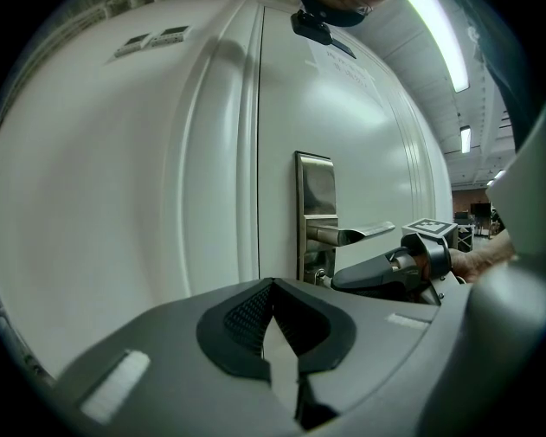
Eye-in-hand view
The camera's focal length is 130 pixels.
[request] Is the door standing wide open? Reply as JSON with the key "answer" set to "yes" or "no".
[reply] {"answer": "no"}
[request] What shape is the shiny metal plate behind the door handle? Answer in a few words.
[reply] A tall, upright rectangle
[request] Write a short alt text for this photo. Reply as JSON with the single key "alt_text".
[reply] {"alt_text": "Wide-angle view over a gripper's dark jaws, facing a white door with a metal lever handle, with ceiling lights at the upper right."}
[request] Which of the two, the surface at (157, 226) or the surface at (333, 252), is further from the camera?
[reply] the surface at (333, 252)
